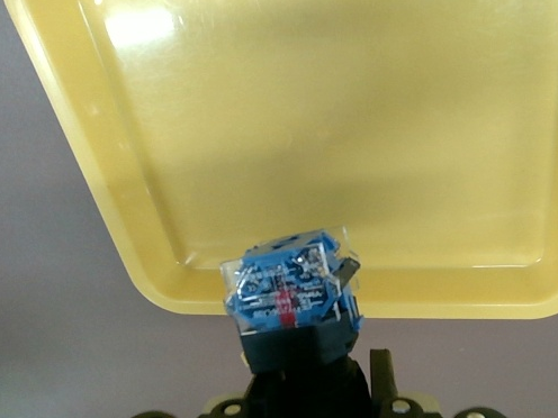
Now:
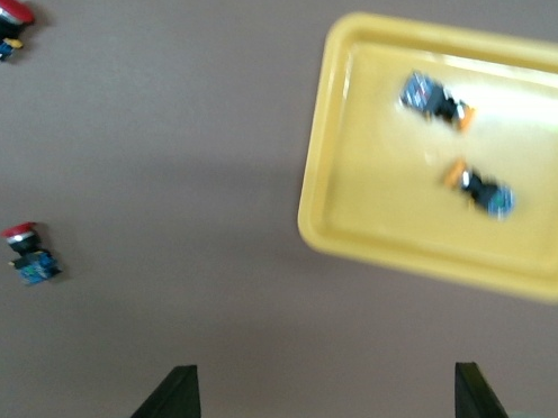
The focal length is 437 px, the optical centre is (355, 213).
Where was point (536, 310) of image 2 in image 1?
[522, 320]
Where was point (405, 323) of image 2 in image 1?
hidden
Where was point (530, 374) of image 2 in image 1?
[535, 393]
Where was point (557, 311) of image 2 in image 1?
[556, 316]
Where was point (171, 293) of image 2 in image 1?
[72, 371]
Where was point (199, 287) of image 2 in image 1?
[94, 360]
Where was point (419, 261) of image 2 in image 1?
hidden
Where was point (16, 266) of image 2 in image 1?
out of view
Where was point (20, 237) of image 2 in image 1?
out of view
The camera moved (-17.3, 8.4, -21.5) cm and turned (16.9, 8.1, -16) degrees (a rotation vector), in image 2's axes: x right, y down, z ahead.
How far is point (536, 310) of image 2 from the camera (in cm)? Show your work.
Same point in image 1: (522, 320)
Lens distortion: small
Without the rotation = (522, 320) rotated by (-16.9, -8.1, 16) degrees = (415, 503)
Parallax in y = 503 - 310 = 193 px
Pixels from centre = 503 - 213 = 290 px
Depth = (focal length · move down - pixels from centre · move ahead) / parallax = (437 · 8.4 - 290 · (-21.5)) / 193 = (3670.8 - (-6235)) / 193 = 9905.8 / 193 = 51.3 cm
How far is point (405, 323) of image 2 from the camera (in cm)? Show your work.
Same point in image 1: hidden, so can't triangulate
Depth ≈ 54.0 cm
